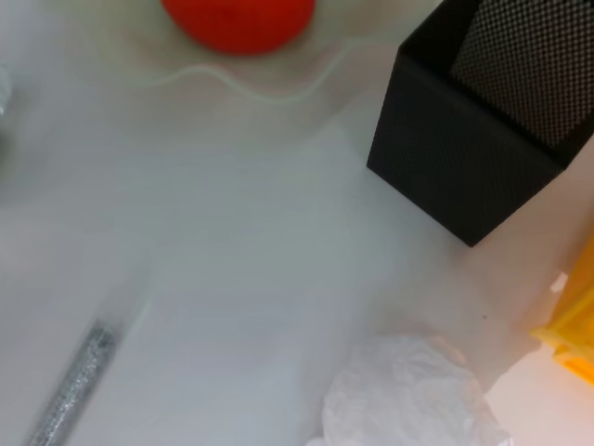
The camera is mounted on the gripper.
1. how far is it the spot at (503, 426) to the spot at (336, 95)
Use cm.
19.1
2. Roughly how far is the spot at (25, 349) from the spot at (181, 277) in the actual scene (cm)?
8.1
3. distance camera the spot at (25, 349)
Use cm.
27.5
4. Estimate the real-world distance between the spot at (160, 16) and the spot at (498, 70). Use cm.
19.2
5. Estimate the distance from the camera to the spot at (147, 310). Use cm.
28.1
